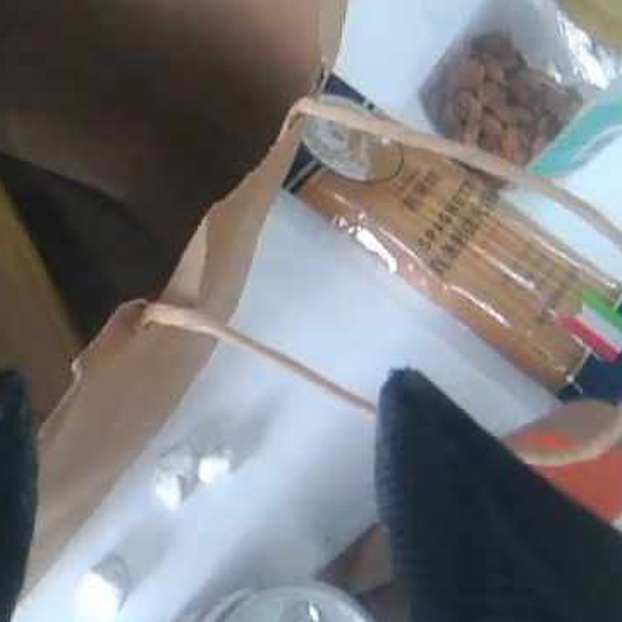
how wide the small white scrap at (x=103, y=588) is? Reply in plain English.
=> Just about 2 cm.
Range to the small white scrap at (x=103, y=588)? Reply in plain English.
=> About 39 cm from the camera.
